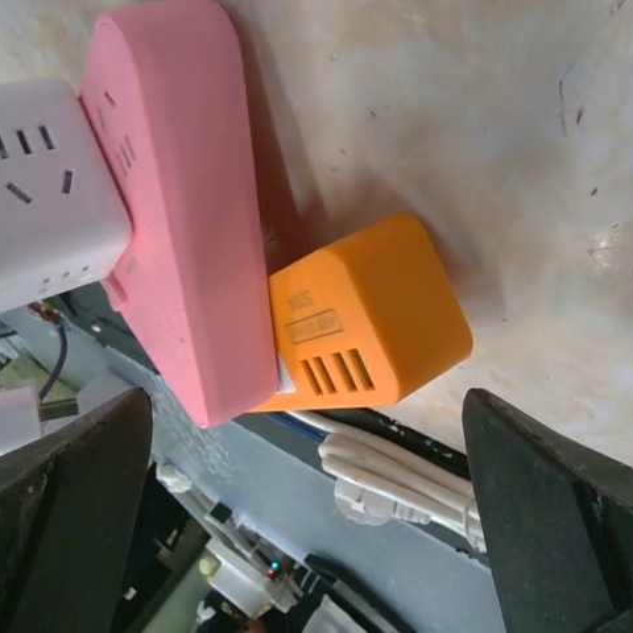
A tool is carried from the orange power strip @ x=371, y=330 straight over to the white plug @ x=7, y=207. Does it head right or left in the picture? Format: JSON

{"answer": "left"}

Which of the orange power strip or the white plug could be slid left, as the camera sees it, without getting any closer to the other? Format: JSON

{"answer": "the white plug"}

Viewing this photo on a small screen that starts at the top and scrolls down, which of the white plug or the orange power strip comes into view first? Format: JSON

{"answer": "the white plug"}

